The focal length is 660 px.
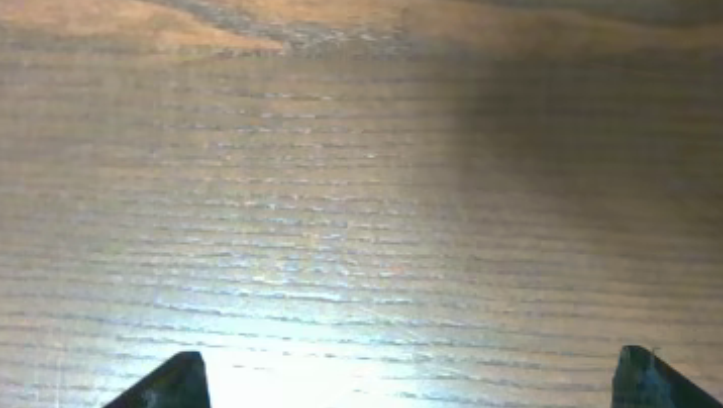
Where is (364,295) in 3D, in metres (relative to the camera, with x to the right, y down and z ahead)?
(0.001, 0.028, 0.202)

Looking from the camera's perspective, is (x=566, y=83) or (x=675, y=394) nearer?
(x=675, y=394)

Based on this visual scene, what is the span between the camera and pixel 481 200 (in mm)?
198

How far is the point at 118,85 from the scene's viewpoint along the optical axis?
0.213m

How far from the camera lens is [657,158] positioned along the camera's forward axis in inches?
7.54

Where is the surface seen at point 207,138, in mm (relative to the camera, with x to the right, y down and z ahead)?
(-48, -21, 209)

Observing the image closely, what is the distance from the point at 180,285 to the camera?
209mm

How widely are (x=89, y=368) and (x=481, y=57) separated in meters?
0.155

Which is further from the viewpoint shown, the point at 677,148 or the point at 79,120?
the point at 79,120

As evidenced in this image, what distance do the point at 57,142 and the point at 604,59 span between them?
0.175 meters

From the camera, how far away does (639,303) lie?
0.191 meters

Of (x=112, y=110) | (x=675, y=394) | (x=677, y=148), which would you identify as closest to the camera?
(x=675, y=394)

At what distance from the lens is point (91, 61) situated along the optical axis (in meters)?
0.215

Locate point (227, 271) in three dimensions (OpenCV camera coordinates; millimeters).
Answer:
(-41, 21, 208)

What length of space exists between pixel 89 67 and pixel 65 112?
1.6 cm

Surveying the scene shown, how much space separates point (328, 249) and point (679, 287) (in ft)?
0.347

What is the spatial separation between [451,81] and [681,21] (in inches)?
2.87

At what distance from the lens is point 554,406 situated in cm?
19.4

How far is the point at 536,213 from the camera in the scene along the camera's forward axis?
19.6cm

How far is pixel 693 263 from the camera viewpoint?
0.190 m

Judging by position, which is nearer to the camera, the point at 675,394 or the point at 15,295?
the point at 675,394

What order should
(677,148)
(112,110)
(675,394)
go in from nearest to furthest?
(675,394), (677,148), (112,110)
